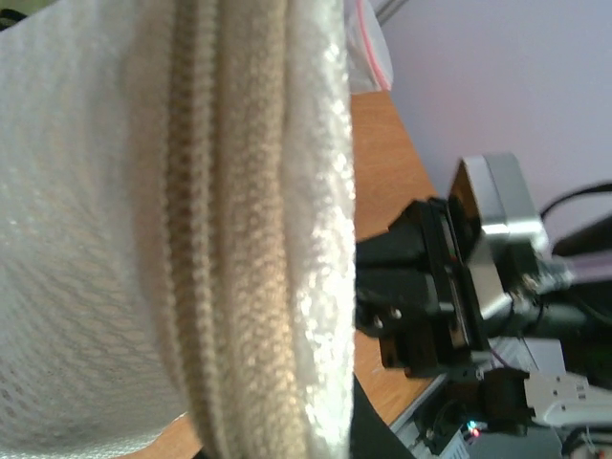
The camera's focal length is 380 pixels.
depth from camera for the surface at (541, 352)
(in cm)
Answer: 81.3 cm
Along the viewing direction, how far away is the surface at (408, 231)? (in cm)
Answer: 21.6 cm
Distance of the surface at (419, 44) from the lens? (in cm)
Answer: 82.6 cm
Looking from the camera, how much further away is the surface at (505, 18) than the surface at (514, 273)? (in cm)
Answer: 53.3 cm
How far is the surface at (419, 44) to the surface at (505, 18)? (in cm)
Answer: 17.7 cm
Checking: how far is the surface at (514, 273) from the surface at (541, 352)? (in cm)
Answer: 81.6 cm
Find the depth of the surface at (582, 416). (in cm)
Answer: 49.1 cm
